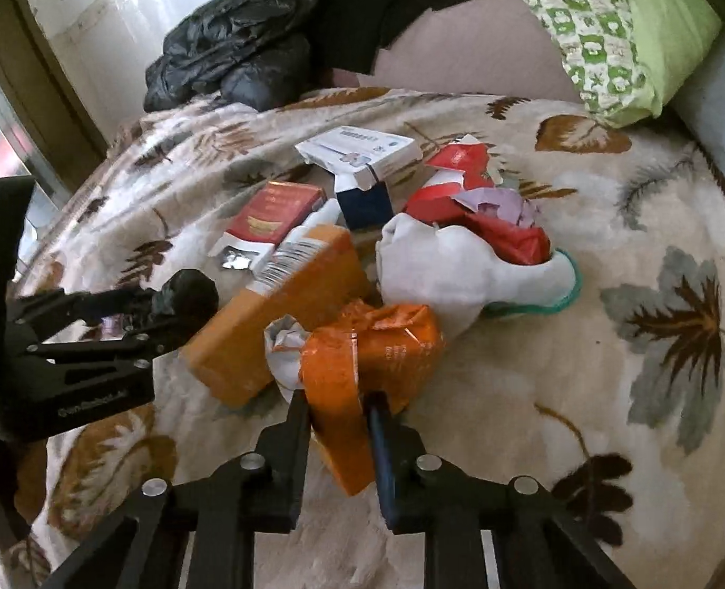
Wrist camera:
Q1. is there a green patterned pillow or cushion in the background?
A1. yes, at the top right

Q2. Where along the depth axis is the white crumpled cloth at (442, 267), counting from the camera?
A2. About 5.0 inches

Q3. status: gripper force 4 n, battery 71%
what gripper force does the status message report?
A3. 4 n

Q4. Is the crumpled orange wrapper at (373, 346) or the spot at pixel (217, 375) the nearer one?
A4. The crumpled orange wrapper at (373, 346)

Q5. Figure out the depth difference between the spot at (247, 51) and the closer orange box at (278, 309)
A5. About 9.0 inches

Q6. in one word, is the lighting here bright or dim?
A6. dim

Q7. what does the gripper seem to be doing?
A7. picking up a crumpled orange wrapper

